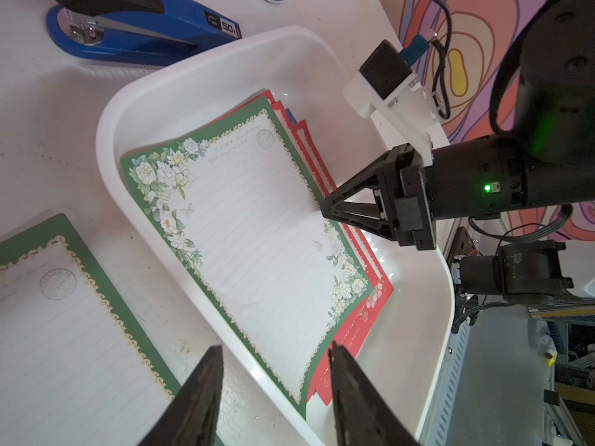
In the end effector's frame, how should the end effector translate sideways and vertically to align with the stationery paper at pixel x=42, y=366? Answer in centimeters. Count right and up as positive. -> [-14.7, -6.0]
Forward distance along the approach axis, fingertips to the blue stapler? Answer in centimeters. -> 18.2
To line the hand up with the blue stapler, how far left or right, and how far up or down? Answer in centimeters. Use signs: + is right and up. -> [-11.5, 12.4]
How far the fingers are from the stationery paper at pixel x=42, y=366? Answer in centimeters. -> 16.3
